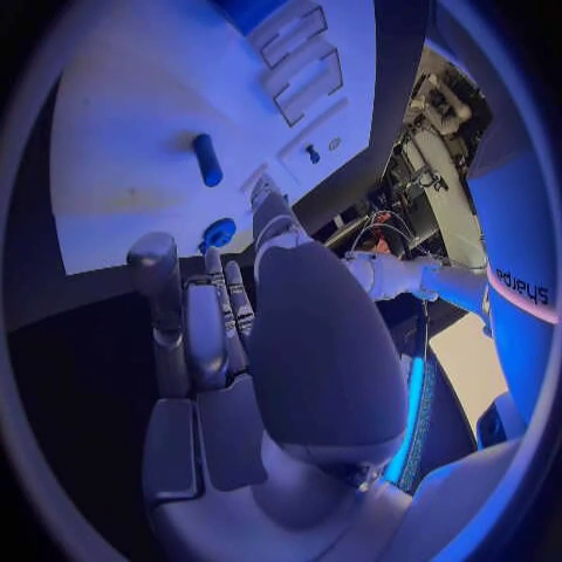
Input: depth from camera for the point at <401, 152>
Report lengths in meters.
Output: 1.089 m.
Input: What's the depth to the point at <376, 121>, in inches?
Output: 7.5 in.
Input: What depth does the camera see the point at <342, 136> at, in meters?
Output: 0.197 m.
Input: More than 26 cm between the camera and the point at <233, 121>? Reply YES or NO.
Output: NO.
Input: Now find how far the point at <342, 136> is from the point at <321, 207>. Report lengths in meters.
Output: 0.281 m.
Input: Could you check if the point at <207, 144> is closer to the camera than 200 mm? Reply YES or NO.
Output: YES.
